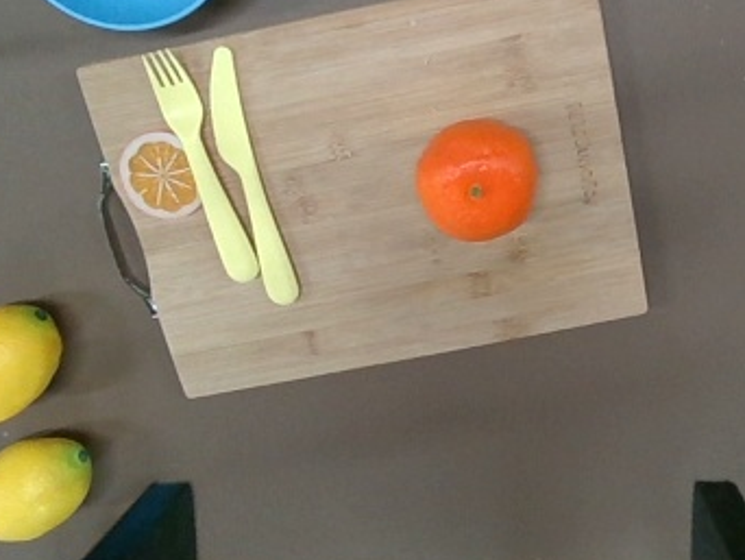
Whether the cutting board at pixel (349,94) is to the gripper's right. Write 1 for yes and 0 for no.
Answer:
0
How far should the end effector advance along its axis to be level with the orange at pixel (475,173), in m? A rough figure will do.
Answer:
approximately 0.33 meters
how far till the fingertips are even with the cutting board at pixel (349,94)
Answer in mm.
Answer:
approximately 378 millimeters
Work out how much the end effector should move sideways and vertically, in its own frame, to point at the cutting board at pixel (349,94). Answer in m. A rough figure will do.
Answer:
left 0.08 meters; up 0.08 meters
